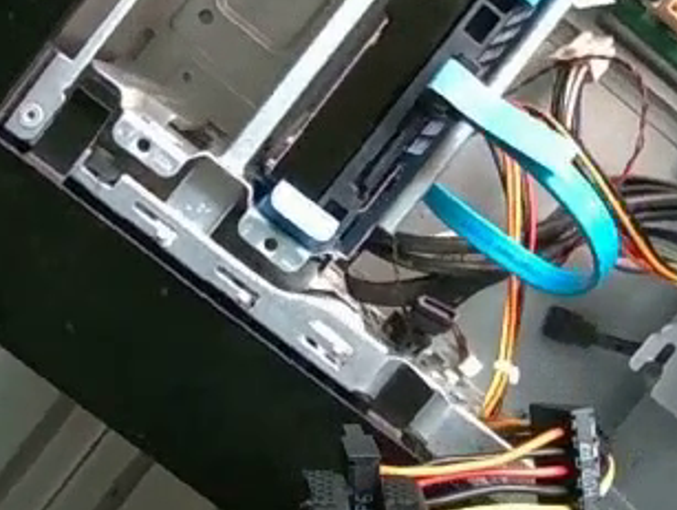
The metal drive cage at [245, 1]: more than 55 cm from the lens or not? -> No.
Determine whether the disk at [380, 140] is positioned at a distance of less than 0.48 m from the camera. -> Yes.
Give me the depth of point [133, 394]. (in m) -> 0.185 m.
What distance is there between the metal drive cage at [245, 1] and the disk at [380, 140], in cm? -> 16.4 cm.
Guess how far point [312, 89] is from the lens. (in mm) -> 200 mm.
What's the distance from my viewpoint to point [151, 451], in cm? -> 18.8 cm.
